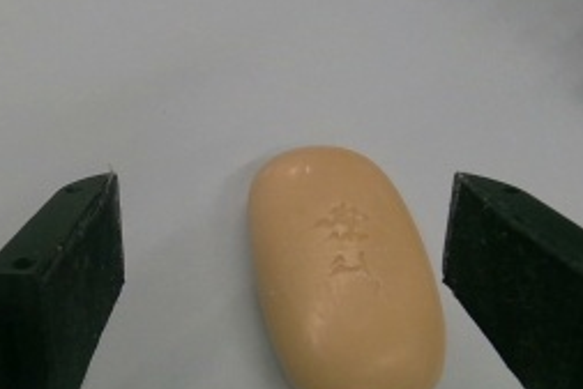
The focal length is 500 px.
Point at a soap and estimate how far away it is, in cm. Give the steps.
Pixel: (344, 275)
Edge pixels: (258, 302), (428, 260)
Size in pixels = √((428 − 258)² + (302 − 260)²) = 175 px
Real size ≈ 5.5 cm
Depth = focal length × real size ÷ size in pixels = 500 × 5.5 ÷ 175 = 15.7 cm
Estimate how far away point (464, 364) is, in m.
0.162
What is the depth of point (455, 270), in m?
0.096
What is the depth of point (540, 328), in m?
0.074
